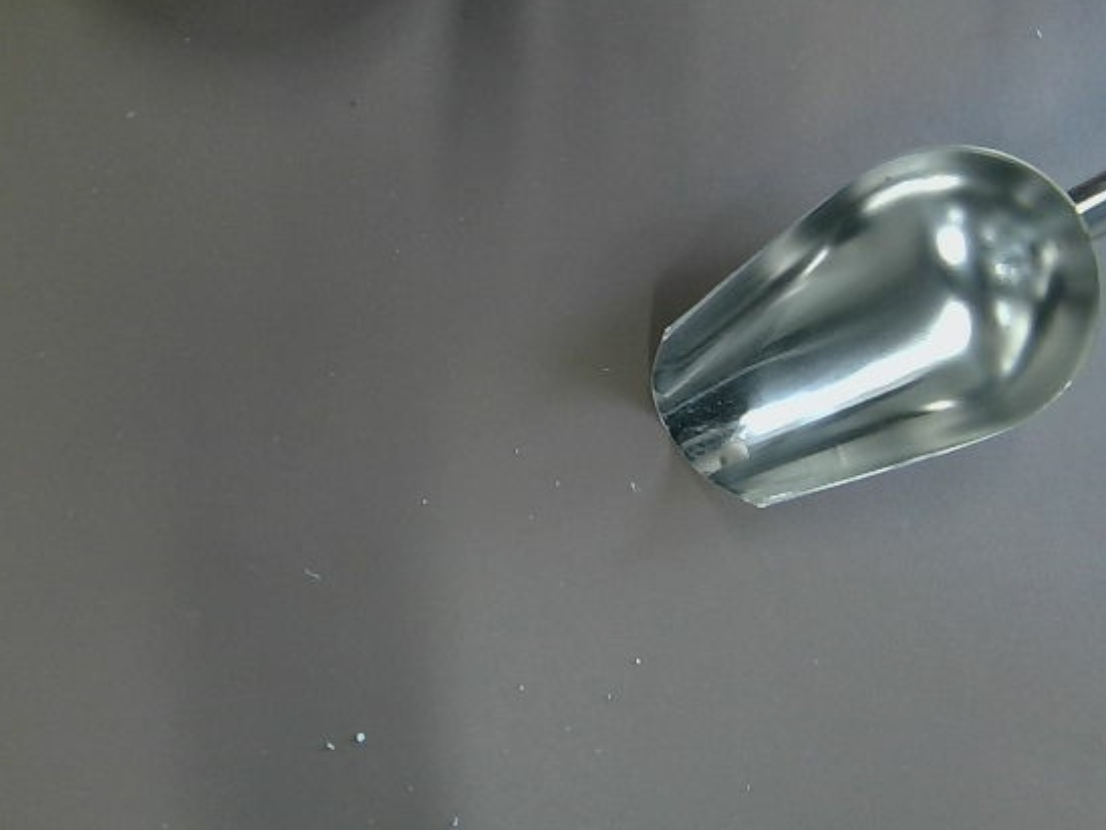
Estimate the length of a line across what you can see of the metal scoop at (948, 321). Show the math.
Real size ~ 10.0 cm
Endpoints: (895, 160), (987, 438)
Size in the image = sqrt((987 - 895)**2 + (438 - 160)**2) = 293 px
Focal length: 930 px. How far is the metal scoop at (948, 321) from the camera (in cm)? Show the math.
Distance = focal length * real size / size in the image = 930 * 10.0 / 293 = 31.7 cm
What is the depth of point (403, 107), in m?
0.334
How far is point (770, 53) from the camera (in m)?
0.340
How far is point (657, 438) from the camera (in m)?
0.338
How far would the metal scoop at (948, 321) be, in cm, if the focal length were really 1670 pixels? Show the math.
Distance = focal length * real size / size in the image = 1670 * 10.0 / 293 = 57.0 cm
